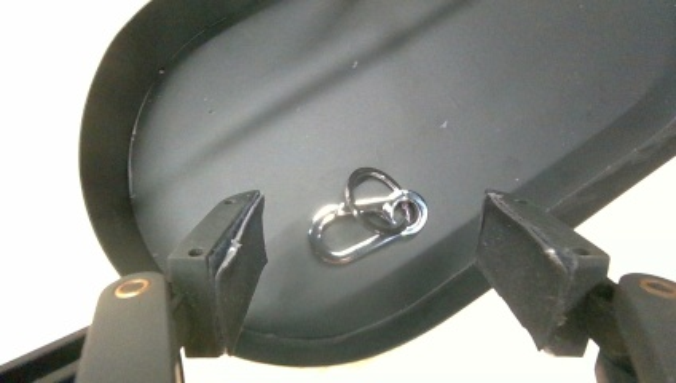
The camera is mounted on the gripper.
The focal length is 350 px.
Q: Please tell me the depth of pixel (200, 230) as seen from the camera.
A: 0.078 m.
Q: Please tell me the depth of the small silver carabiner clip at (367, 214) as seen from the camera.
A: 0.145 m.
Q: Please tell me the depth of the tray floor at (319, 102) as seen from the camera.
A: 0.152 m.
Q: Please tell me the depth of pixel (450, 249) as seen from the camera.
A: 0.144 m.
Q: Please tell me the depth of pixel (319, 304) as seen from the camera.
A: 0.137 m.
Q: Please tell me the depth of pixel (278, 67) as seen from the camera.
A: 0.153 m.
